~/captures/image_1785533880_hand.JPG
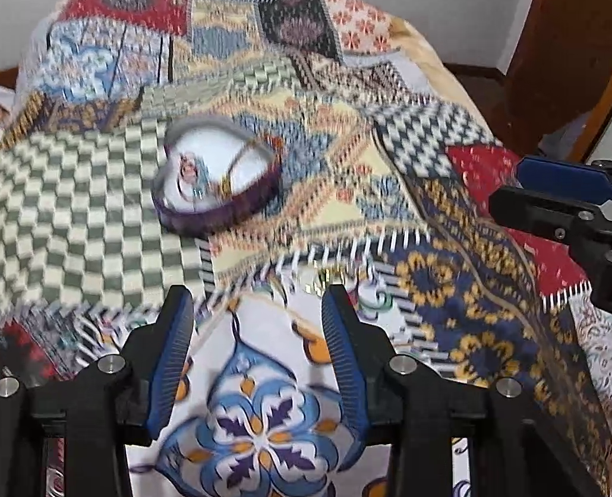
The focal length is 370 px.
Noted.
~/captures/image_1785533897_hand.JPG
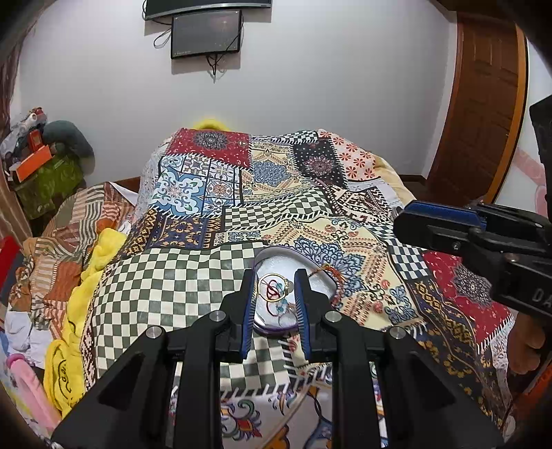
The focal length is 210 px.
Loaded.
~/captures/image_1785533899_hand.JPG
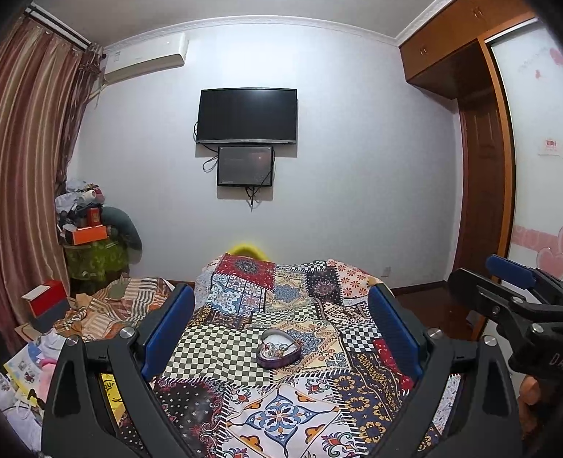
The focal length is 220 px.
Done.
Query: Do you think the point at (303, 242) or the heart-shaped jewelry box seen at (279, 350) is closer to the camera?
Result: heart-shaped jewelry box seen at (279, 350)
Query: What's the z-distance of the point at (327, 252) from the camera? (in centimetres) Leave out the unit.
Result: 177.4
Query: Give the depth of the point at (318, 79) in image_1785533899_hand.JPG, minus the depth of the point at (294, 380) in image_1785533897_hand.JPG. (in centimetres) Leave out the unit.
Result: 133.8
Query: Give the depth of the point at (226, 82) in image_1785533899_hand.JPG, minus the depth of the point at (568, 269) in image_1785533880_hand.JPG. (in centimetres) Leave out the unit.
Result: 116.7
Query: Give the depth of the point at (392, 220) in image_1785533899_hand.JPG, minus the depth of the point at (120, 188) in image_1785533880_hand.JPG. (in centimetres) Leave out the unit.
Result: 150.0
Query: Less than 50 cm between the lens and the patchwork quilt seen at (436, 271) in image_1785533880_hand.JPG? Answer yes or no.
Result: yes
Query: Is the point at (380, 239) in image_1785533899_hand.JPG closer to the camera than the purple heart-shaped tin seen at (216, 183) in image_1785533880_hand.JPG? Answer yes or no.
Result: no
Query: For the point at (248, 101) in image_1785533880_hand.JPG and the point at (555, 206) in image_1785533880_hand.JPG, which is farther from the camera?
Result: point at (248, 101) in image_1785533880_hand.JPG
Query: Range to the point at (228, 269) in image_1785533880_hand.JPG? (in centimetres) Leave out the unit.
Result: 25.0
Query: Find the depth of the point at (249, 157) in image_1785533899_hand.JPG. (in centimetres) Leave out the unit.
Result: 151.4
